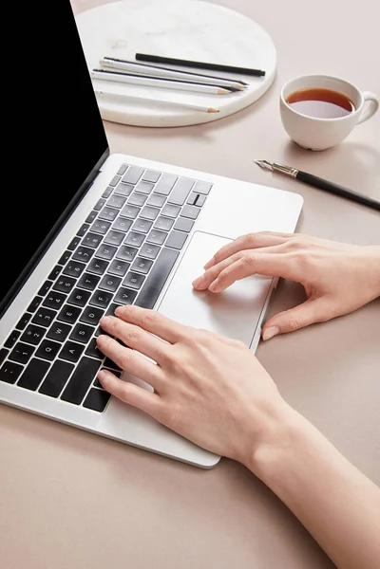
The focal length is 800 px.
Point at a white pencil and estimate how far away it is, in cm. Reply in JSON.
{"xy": [168, 72], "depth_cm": 96.8}
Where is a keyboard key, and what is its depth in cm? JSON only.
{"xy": [157, 278], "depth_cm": 77.5}
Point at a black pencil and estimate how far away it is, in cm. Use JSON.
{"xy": [197, 64], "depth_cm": 97.6}
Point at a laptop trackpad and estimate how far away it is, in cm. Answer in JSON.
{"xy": [210, 304], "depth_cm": 75.6}
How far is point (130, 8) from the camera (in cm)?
107.8
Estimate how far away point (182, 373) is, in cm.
69.1
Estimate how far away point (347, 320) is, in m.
0.754
